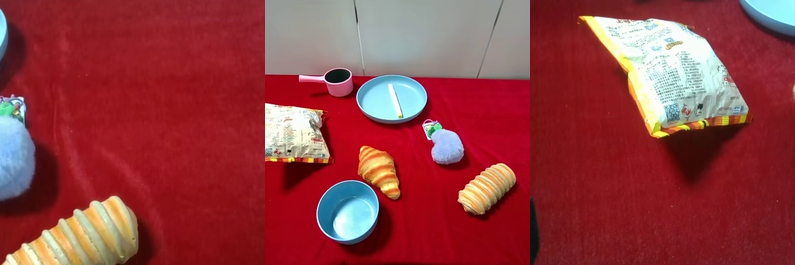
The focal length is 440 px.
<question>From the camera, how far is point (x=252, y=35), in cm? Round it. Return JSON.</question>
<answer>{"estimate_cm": 57}</answer>
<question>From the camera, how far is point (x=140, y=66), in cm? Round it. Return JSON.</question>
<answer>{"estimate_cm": 55}</answer>
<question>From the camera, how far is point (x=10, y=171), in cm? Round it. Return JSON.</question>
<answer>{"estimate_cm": 41}</answer>
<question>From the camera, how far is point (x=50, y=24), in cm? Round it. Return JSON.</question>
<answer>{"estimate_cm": 63}</answer>
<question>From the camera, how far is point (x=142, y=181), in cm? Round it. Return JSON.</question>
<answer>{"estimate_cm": 45}</answer>
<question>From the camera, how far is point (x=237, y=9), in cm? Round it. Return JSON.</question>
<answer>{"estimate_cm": 61}</answer>
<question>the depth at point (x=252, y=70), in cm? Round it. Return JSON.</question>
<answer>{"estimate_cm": 53}</answer>
